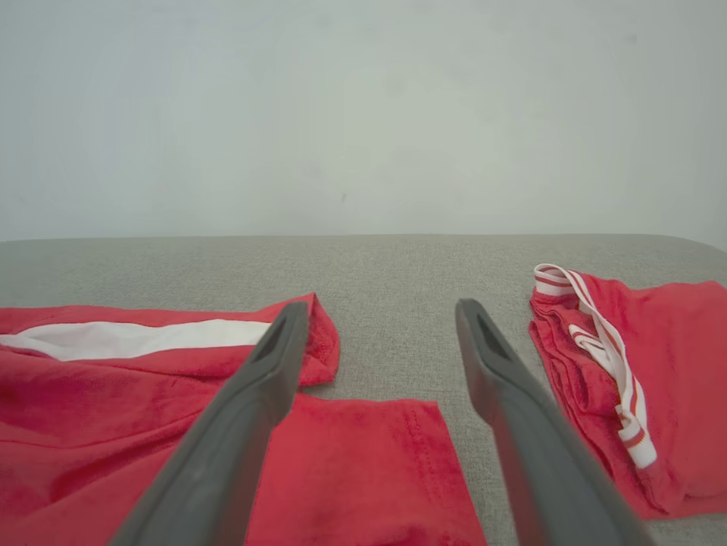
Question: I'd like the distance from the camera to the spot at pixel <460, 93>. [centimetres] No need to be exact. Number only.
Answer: 51

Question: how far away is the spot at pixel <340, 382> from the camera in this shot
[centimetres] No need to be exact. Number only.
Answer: 24

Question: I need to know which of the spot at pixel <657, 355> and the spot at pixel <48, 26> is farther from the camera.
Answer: spot at pixel <48, 26>

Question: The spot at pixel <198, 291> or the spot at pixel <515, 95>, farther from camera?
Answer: spot at pixel <515, 95>

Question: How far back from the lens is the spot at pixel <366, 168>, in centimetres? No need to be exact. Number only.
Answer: 58

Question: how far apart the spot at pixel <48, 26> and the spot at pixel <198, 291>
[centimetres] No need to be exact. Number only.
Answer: 52

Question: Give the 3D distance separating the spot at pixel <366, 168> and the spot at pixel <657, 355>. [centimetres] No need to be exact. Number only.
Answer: 46

